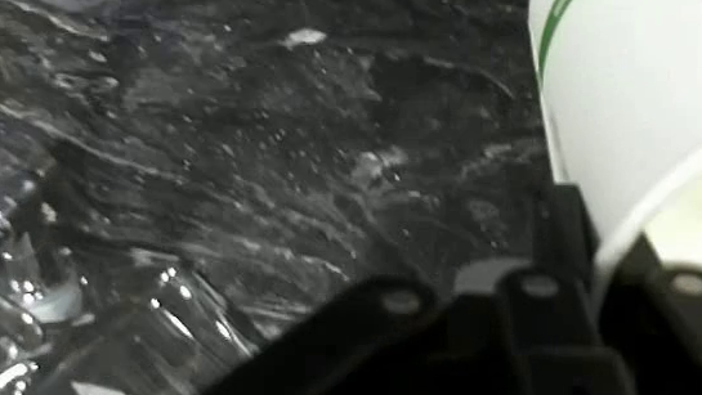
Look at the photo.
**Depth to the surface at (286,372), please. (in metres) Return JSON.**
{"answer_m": 0.109}

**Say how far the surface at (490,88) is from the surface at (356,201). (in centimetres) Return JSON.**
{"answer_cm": 8.2}

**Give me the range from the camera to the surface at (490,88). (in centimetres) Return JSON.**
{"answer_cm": 34.2}

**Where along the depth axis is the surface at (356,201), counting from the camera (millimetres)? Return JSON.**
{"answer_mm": 394}

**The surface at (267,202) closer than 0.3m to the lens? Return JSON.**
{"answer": false}

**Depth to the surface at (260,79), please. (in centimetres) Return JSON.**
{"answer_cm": 37.7}

